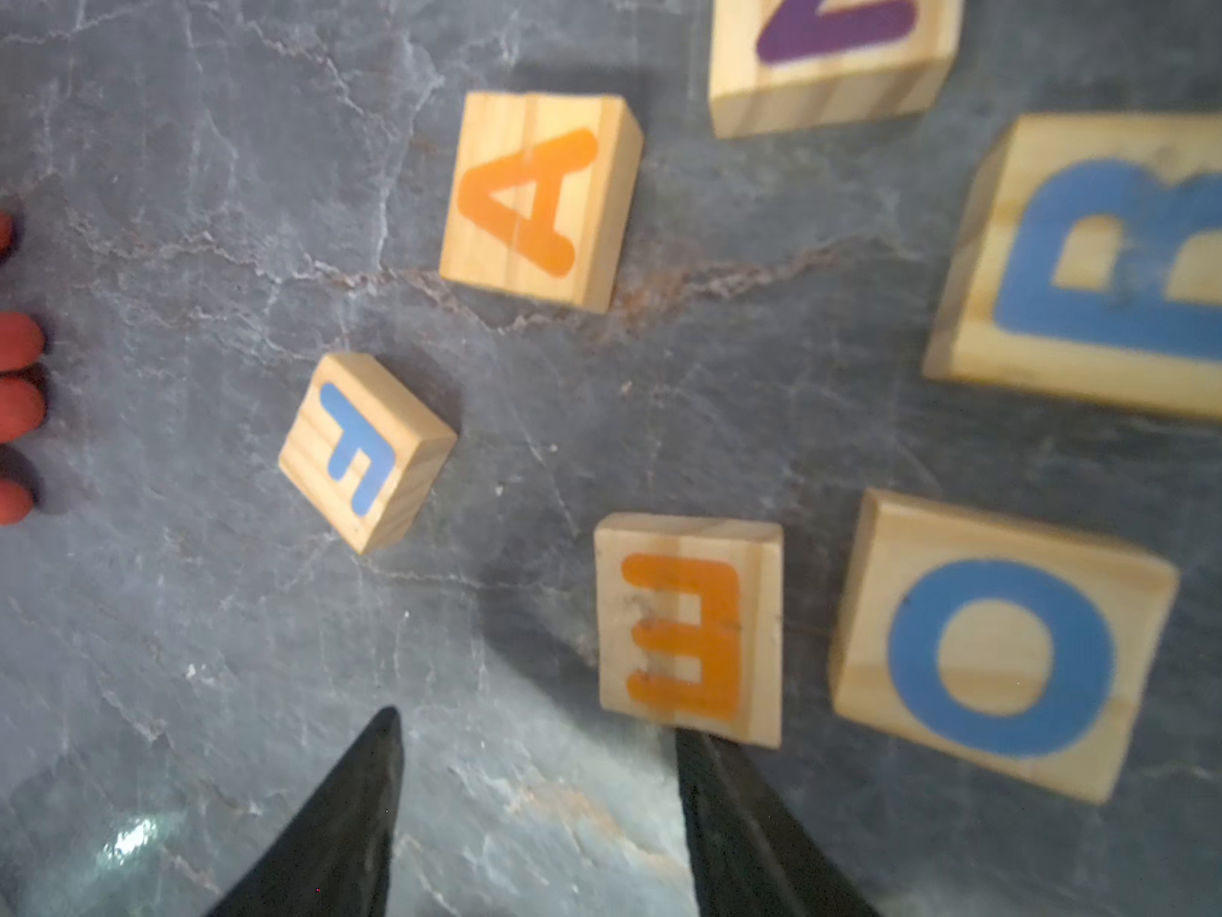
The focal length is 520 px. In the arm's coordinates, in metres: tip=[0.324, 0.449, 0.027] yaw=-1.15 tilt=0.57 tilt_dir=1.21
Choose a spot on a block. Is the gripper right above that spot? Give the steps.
Block: pixel (1000, 619)
Where the gripper would land: (563, 707)
Offset right in the image ≈ 0.065 m
Offset up in the image ≈ 0.032 m
Image right, in the arm's axes = (cos(yaw), sin(yaw)) = (cos(-1.15), sin(-1.15)) = (0.408, -0.913)
Image up, in the arm's axes = (-sin(yaw), cos(yaw)) = (0.913, 0.408)
Move = offset right · image right + offset up · image up = 0.065 · (0.408, -0.913) + 0.032 · (0.913, 0.408) = (0.056, -0.046) m
Goal = tip + move = (0.324, 0.449) + (0.056, -0.046) = (0.380, 0.403) m
Length of the move = √(0.056² + (-0.046)²) = 0.072 m
Lined up (within 0.02 m)? 0.072 ≥ 0.02, so no
